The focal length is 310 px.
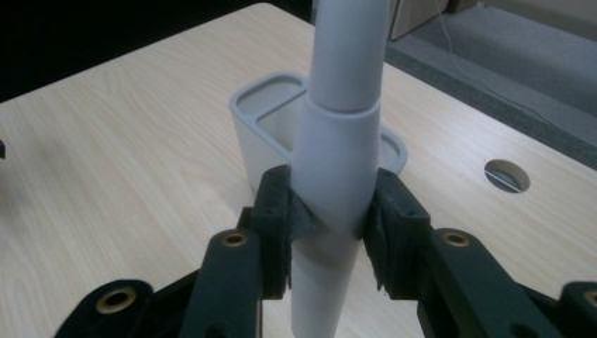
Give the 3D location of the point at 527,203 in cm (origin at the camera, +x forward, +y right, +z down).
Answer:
(34.0, 25.6, 3.9)

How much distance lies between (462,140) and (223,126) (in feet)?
1.033

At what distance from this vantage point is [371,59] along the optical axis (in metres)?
0.069

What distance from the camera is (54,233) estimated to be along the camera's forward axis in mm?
313

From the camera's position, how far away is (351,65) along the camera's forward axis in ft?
0.223

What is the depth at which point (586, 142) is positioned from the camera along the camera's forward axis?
1.282 metres

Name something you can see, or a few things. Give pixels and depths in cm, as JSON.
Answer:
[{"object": "holder", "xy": [272, 116], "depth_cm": 26.8}]

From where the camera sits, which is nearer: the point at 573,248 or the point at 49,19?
the point at 573,248

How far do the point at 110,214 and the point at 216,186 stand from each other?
11.4 cm

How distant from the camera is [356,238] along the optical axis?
0.097m

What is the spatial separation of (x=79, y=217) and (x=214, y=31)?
1.293ft

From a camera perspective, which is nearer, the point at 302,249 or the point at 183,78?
the point at 302,249

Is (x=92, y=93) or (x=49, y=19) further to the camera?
(x=49, y=19)

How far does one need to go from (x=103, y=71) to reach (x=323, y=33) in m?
0.538

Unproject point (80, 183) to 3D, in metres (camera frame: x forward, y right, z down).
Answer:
(0.350, -0.250, 0.017)

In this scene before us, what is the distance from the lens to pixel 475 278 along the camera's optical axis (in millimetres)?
57

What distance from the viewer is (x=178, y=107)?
17.06 inches

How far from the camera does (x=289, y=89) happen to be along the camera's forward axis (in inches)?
11.66
